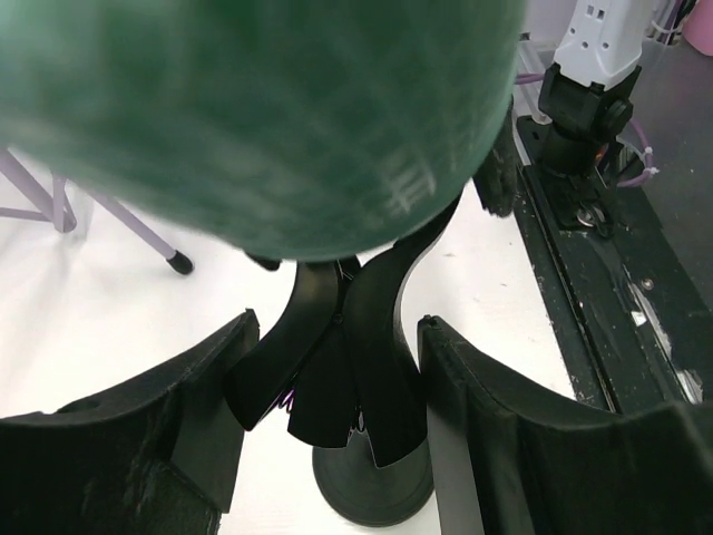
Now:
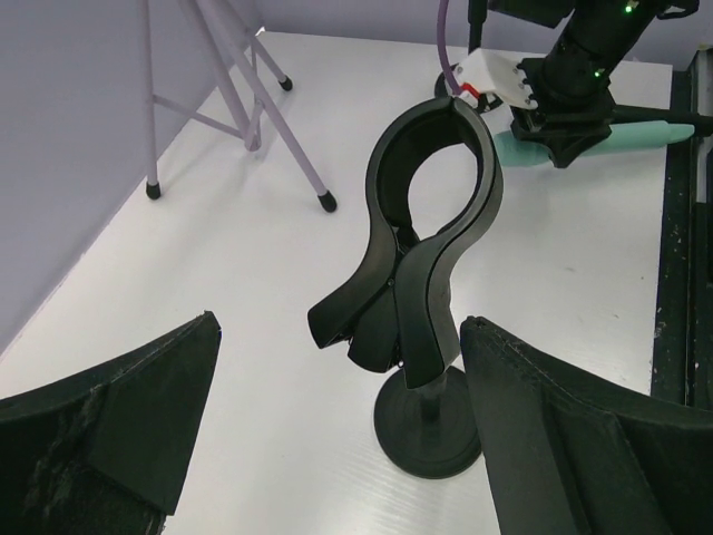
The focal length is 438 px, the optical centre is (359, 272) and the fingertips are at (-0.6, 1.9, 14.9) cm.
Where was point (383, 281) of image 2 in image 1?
[328, 318]
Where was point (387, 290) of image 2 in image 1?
[334, 328]
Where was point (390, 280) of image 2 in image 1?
[336, 316]
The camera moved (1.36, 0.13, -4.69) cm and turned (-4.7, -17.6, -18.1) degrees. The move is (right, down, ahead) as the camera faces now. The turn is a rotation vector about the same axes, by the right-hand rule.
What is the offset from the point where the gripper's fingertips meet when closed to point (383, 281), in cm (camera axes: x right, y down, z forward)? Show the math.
In image 1: (328, 318)
Lens distortion: small
With the camera's turn undone = (328, 318) rotated by (4.7, 17.6, 18.1) degrees = (455, 292)
Disparity in x = 455 - 383 = 72 px
Pixels from centre = 455 - 359 = 96 px
Depth = (focal length * move right - pixels from centre * move ahead) / disparity = (438 * 1.36 - 96 * (-4.69)) / 72 = (595.68 - (-450.24)) / 72 = 1045.92 / 72 = 14.5 cm
Right of the camera = (x - centre x) * depth / focal length = (383 - 359) * 14.5 / 438 = 0.8 cm
Down from the camera = (y - centre y) * depth / focal length = (281 - 272) * 14.5 / 438 = 0.3 cm
From the fingertips = (right, down, depth) - fingertips = (0.8, 0.3, 14.5) - (-0.6, 1.9, 14.9) = (1.4, -1.6, -0.4) cm
Would the fingertips close on that exact spot? maybe
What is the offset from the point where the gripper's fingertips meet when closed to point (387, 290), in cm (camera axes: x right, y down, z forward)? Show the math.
In image 1: (334, 328)
Lens distortion: small
With the camera's turn undone = (334, 328) rotated by (4.7, 17.6, 18.1) degrees = (457, 304)
Disparity in x = 457 - 387 = 70 px
Pixels from centre = 457 - 359 = 98 px
Depth = (focal length * move right - pixels from centre * move ahead) / disparity = (438 * 1.36 - 98 * (-4.69)) / 70 = (595.68 - (-459.62)) / 70 = 1055.3 / 70 = 15.1 cm
Right of the camera = (x - centre x) * depth / focal length = (387 - 359) * 15.1 / 438 = 1.0 cm
Down from the camera = (y - centre y) * depth / focal length = (290 - 272) * 15.1 / 438 = 0.6 cm
From the fingertips = (right, down, depth) - fingertips = (1.0, 0.6, 15.1) - (-0.6, 1.9, 14.9) = (1.6, -1.3, 0.2) cm
Would the fingertips close on that exact spot? maybe
